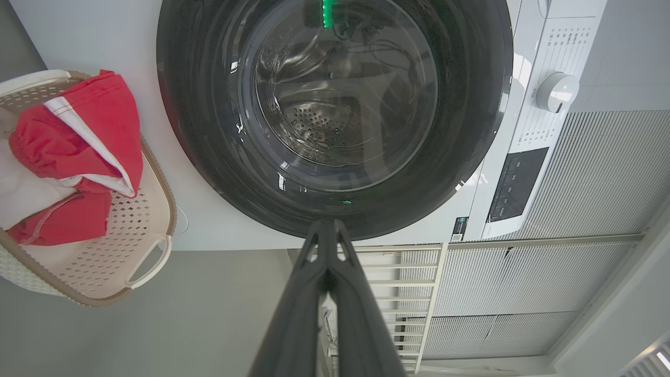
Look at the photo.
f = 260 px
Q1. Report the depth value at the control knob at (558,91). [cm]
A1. 33.7 centimetres

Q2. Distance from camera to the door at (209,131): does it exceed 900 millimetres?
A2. No

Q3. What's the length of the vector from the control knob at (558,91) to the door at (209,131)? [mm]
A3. 512 millimetres

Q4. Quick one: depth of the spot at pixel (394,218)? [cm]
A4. 45.9 centimetres

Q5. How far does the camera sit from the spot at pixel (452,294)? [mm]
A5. 1958 millimetres

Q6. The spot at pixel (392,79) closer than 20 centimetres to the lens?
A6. No

